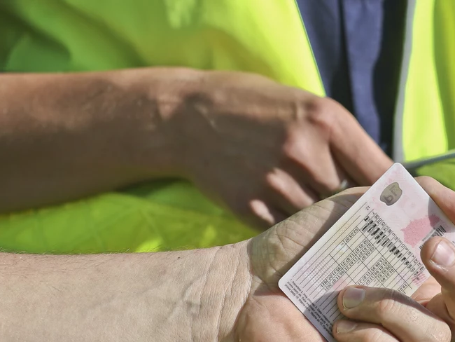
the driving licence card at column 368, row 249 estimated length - 8.5 centimetres
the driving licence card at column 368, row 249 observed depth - 46.7 centimetres
